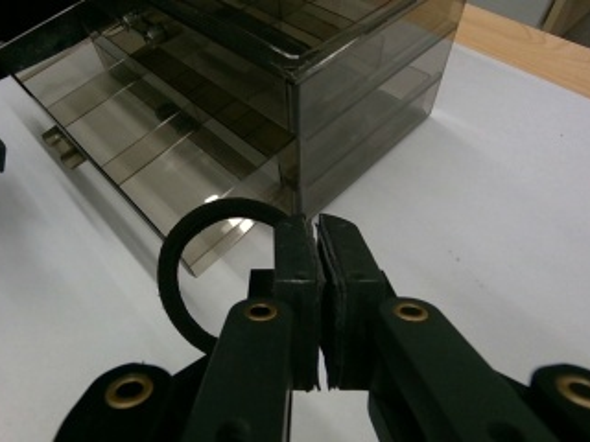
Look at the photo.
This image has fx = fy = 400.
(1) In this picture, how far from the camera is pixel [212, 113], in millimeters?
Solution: 225 millimeters.
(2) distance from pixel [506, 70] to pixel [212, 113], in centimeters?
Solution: 23 centimeters.
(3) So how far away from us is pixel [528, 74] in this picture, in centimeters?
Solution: 31 centimeters.
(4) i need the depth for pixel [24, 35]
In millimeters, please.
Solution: 274 millimeters.
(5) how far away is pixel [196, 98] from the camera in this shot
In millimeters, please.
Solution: 231 millimeters.
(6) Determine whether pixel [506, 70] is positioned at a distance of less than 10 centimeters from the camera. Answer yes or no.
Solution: No.
